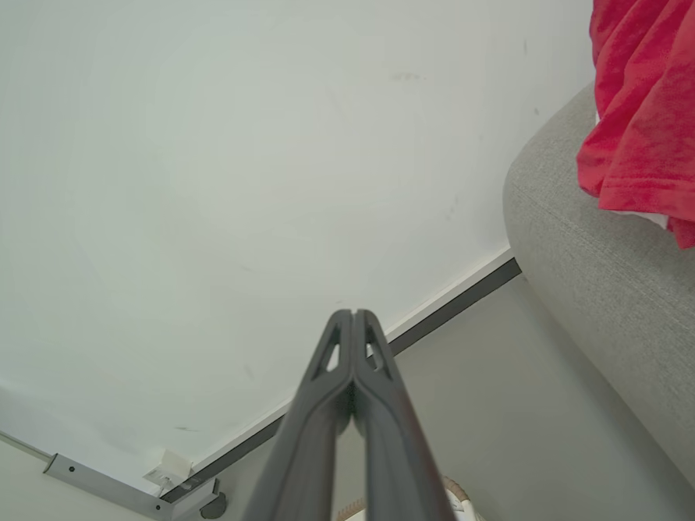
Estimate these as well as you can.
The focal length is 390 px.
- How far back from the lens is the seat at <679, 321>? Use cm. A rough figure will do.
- Roughly 20 cm.
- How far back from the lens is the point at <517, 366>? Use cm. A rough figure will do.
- Roughly 62 cm.
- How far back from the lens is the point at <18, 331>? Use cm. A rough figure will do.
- Roughly 78 cm.
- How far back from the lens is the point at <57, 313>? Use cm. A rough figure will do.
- Roughly 76 cm.
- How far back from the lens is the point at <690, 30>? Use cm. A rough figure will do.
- Roughly 16 cm.
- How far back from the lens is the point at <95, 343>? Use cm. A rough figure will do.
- Roughly 80 cm.
